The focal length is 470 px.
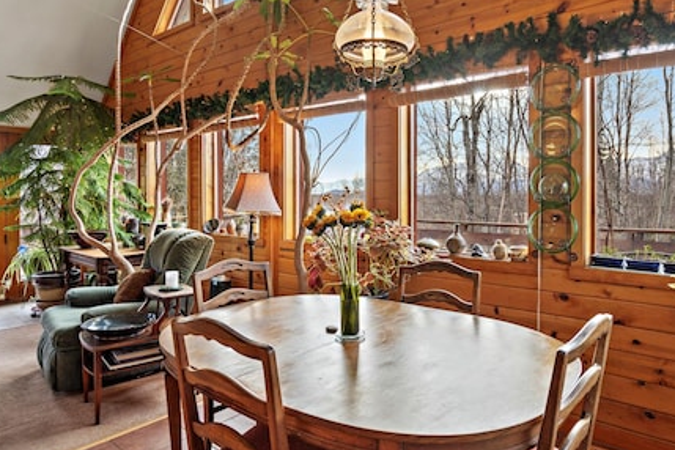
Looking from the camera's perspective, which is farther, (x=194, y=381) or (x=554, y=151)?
(x=554, y=151)

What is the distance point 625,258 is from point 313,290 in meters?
2.24

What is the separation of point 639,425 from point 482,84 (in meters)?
2.04

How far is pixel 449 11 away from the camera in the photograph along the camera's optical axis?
3.06 meters

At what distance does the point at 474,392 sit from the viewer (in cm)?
135

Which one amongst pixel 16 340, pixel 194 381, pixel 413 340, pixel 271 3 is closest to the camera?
pixel 194 381

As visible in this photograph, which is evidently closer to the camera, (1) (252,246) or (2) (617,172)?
(2) (617,172)

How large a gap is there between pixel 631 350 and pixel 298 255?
7.75ft

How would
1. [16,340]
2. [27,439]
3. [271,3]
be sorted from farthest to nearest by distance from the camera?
1. [16,340]
2. [271,3]
3. [27,439]

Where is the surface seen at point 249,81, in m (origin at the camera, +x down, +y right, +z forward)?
(-1.39, -0.83, 4.53)

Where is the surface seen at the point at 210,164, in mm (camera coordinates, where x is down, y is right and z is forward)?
(-697, -1410, 5430)

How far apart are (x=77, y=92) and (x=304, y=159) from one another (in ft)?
11.7

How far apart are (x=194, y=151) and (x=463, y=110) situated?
338 centimetres

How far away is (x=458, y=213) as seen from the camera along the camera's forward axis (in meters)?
3.25

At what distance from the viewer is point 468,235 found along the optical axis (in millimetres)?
3172

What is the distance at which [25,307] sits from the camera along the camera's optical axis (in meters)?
5.91

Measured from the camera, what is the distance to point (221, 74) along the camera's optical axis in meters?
4.90

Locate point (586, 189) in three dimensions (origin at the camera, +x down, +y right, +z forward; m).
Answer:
(-0.20, 1.40, 2.51)

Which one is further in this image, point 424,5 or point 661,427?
point 424,5

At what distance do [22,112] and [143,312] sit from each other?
399cm

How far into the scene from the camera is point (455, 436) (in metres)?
1.14

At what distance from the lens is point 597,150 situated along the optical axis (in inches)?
100

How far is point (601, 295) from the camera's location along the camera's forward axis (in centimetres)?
239
